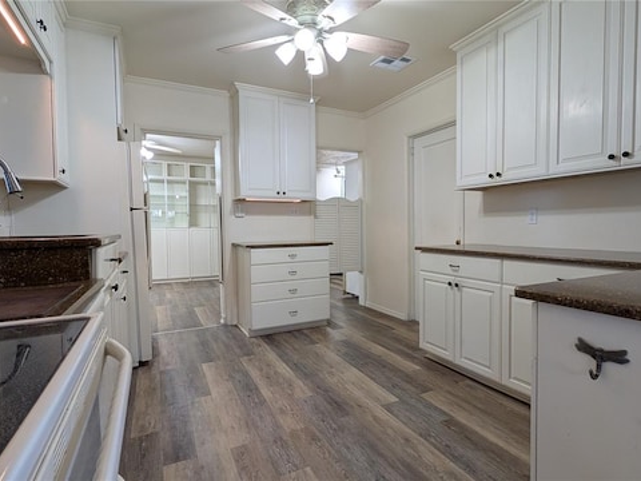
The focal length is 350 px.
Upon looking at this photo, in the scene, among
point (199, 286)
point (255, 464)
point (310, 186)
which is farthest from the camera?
point (199, 286)

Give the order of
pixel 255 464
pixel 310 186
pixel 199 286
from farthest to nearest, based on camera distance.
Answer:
pixel 199 286 → pixel 310 186 → pixel 255 464

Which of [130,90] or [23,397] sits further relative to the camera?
[130,90]

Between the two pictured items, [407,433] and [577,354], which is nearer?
[577,354]

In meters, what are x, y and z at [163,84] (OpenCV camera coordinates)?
(-1.51, -1.51, 3.45)

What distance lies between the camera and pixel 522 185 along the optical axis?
249 centimetres

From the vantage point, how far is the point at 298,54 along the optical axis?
2.89 meters

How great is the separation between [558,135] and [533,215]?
0.62m

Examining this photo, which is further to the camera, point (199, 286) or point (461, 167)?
point (199, 286)

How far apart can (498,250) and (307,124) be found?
2.51 meters

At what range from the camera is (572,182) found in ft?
7.16

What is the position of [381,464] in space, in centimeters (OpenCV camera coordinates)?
(27, 99, 153)

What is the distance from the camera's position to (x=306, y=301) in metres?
3.56

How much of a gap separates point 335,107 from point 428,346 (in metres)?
2.96

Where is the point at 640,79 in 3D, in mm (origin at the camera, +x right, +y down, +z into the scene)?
(1582, -794, 1649)

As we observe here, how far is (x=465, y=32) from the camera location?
2497 millimetres

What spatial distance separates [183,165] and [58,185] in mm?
4427

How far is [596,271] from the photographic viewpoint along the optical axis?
160 centimetres

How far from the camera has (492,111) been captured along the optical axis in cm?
239

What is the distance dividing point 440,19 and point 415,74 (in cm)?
92

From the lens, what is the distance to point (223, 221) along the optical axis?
3.75 meters

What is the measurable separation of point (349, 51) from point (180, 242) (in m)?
4.78

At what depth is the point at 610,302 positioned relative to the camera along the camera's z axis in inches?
28.1
